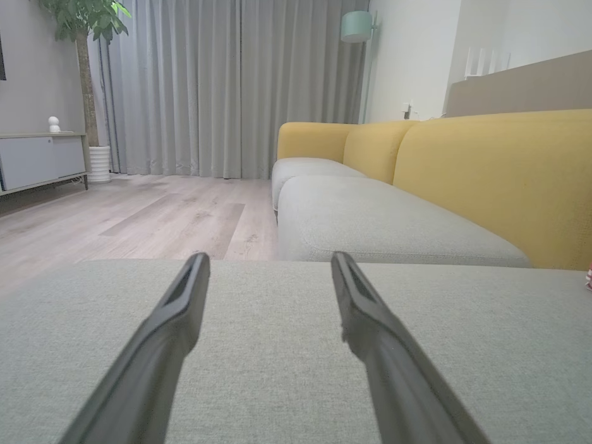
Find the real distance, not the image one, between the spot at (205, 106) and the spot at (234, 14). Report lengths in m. The spot at (205, 106) and the spot at (234, 14) are 0.996 meters apart.
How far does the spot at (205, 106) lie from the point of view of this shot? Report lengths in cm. In this image, the depth of the spot at (205, 106) is roughly 355.3 centimeters.
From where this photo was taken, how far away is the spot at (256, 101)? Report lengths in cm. The distance between the lens and the spot at (256, 101) is 357.9 centimeters.
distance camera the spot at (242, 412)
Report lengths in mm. From the lens, the spot at (242, 412) is about 214 millimeters away.
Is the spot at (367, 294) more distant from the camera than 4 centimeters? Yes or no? yes
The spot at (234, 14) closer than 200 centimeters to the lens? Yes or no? no
